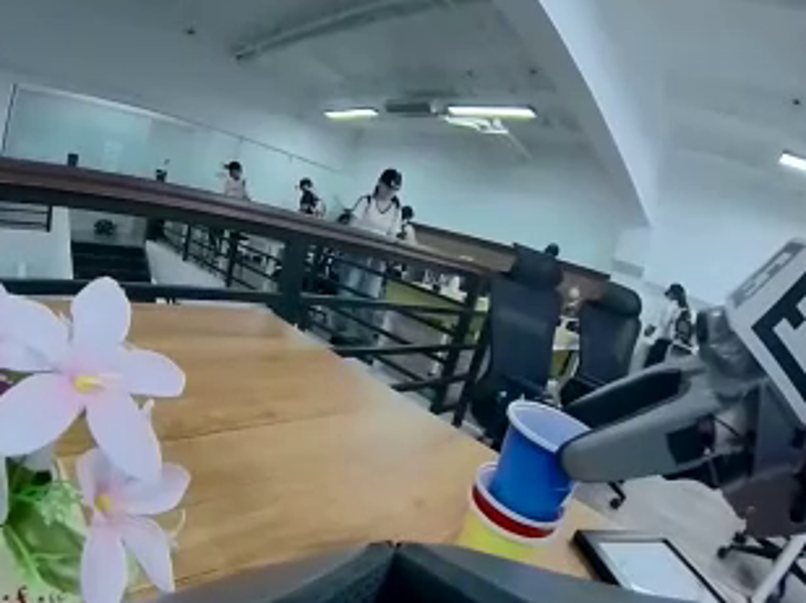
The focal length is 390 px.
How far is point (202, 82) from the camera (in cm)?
457.1
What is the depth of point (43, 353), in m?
0.109
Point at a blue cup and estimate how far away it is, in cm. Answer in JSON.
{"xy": [528, 484], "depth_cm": 24.3}
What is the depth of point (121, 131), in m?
4.361
